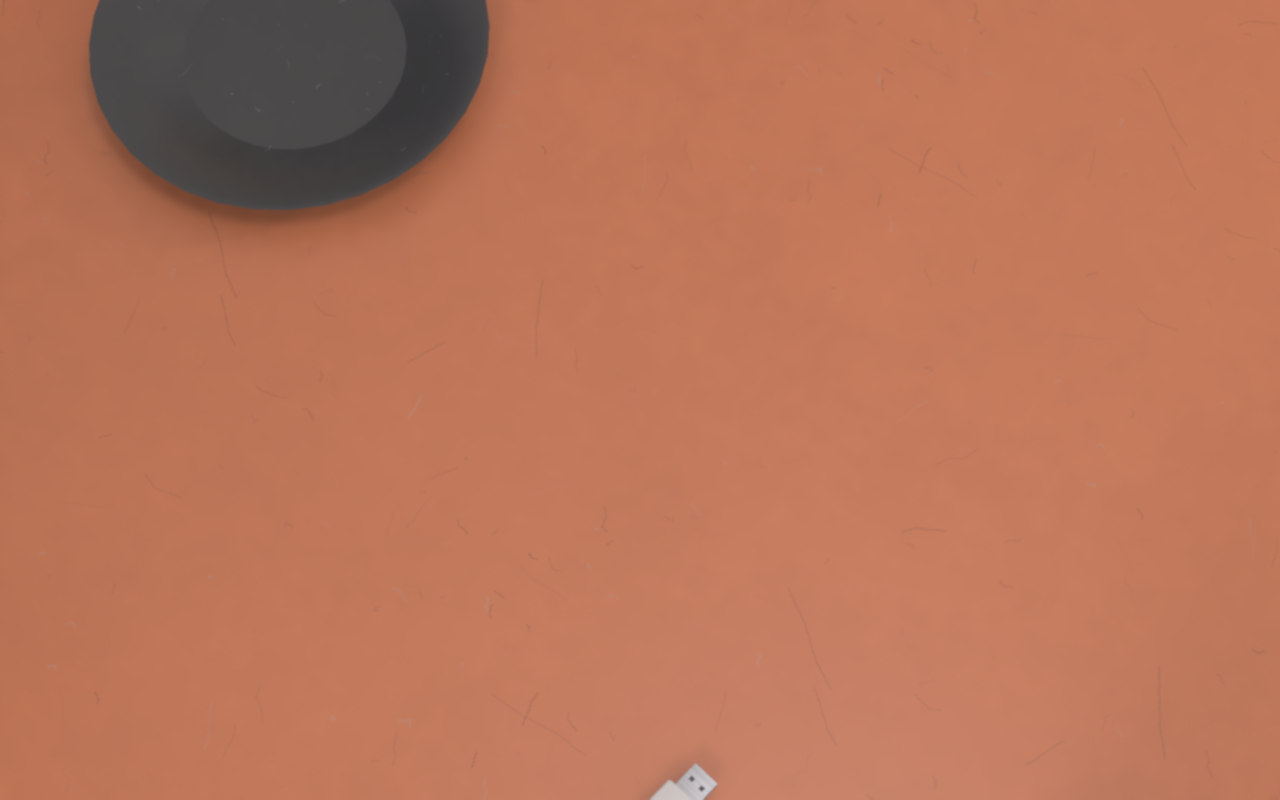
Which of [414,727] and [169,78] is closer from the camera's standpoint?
[414,727]

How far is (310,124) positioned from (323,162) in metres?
0.025

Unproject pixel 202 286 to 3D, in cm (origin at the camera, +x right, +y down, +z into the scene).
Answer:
(-19.0, -4.9, 79.8)

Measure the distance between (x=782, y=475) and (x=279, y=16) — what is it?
1.042 ft

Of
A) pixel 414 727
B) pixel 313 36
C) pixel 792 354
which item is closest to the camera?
pixel 414 727

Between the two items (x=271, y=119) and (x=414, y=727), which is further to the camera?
(x=271, y=119)

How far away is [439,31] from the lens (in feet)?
2.749

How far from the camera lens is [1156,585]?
2.465 feet

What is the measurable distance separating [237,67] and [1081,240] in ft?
1.272

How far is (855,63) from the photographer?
84.7cm

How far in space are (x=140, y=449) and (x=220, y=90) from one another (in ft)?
0.571

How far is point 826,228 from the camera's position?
0.814 meters

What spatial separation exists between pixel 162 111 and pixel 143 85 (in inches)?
0.63

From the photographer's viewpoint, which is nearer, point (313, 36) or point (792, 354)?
point (792, 354)

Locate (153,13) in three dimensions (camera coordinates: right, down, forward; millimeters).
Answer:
(-222, -176, 839)

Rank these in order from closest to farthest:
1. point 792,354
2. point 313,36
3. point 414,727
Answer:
point 414,727
point 792,354
point 313,36

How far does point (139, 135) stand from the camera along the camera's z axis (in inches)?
31.81

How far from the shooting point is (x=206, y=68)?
837 mm

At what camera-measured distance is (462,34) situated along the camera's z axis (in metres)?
0.833

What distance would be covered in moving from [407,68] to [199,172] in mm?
106

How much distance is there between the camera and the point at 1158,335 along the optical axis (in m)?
0.795

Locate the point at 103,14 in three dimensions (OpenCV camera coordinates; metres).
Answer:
(-0.242, -0.174, 0.830)

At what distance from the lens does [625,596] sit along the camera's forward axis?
2.448 ft
